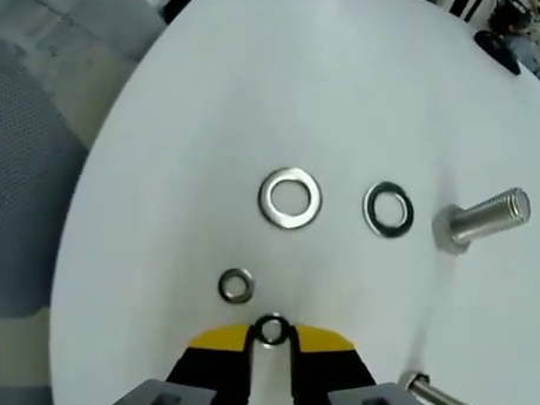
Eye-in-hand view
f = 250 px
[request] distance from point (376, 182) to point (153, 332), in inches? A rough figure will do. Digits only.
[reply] 6
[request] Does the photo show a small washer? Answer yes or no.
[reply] Yes.
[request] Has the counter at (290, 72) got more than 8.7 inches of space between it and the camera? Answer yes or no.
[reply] No.
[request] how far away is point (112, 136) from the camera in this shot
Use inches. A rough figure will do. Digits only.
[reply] 6
